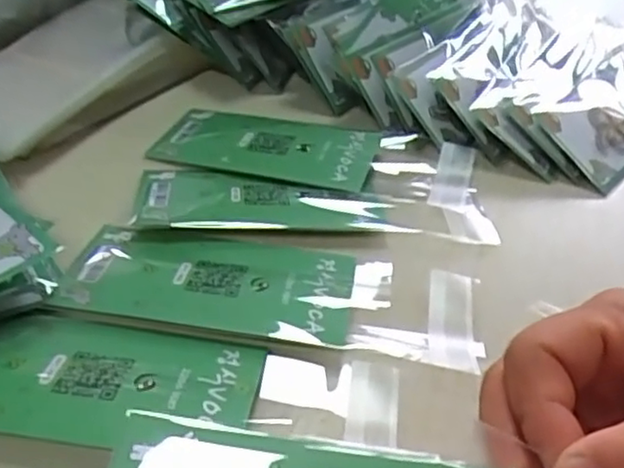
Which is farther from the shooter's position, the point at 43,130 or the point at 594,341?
the point at 43,130

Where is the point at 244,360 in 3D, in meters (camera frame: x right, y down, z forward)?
(-0.028, 0.052, 0.270)

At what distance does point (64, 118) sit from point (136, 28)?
99 mm

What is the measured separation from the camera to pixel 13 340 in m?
0.270

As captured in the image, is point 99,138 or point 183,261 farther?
point 99,138

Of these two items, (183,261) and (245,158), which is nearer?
(183,261)

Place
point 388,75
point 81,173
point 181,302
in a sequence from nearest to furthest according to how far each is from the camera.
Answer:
1. point 181,302
2. point 81,173
3. point 388,75

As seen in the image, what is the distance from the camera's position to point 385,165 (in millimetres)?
372

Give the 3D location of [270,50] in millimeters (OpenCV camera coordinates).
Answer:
(-29, -129, 465)

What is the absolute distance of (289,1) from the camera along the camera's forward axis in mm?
457

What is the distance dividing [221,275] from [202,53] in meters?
0.221

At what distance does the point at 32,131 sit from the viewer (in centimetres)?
39.4

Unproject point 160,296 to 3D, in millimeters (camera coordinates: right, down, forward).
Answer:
(-67, 28, 293)

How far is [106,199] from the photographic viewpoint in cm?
35.5

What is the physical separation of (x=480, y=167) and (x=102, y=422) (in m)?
0.268

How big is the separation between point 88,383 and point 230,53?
281 mm

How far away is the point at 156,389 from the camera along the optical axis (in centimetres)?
25.3

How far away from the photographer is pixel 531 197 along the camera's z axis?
393mm

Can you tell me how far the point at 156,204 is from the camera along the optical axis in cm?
34.7

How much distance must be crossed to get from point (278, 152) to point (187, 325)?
0.140m

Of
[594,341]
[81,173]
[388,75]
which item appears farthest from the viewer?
[388,75]

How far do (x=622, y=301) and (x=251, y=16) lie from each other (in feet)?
1.070

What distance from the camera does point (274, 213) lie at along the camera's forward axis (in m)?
0.343
